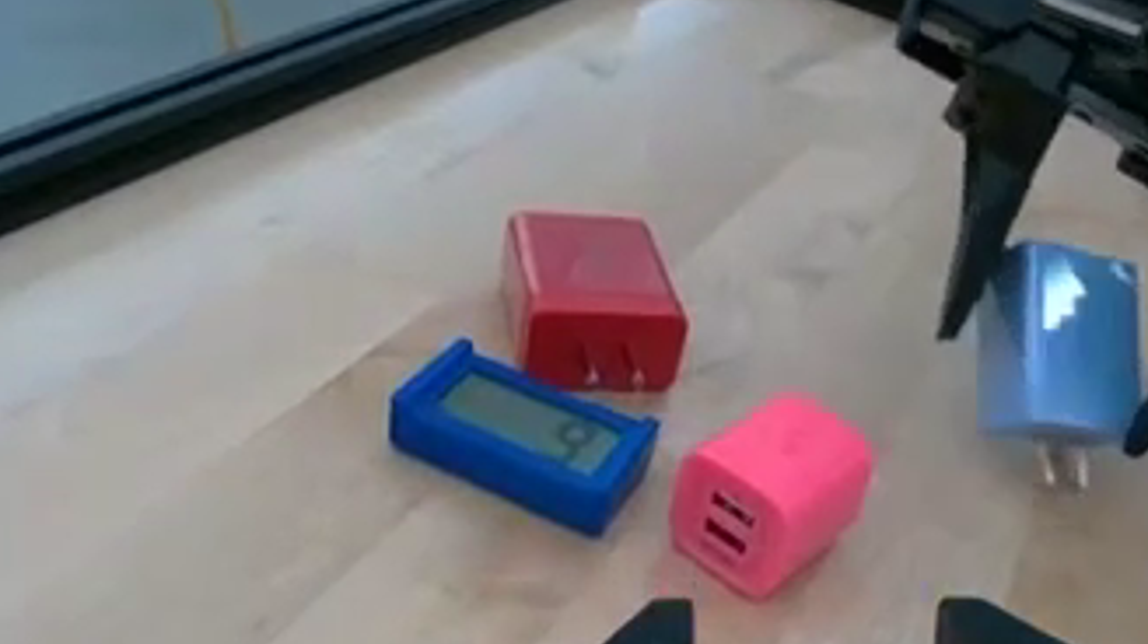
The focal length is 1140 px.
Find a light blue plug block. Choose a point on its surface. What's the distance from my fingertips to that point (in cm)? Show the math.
Where the fingertips would meet: pixel (810, 638), depth ≈ 11.0 cm
Light blue plug block: pixel (1058, 341), depth ≈ 33.0 cm
Forward = object depth − fingertip depth = 33.0 − 11.0 = 22.0 cm
Right of the fingertips ≈ 9.3 cm
Down from the fingertips ≈ -4.8 cm
Distance = √(forward² + right² + down²) = √(22.0² + 9.3² + (-4.8)²) = 24.4 cm
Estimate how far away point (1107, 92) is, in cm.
31.9
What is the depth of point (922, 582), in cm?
30.0
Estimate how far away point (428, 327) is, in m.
0.340
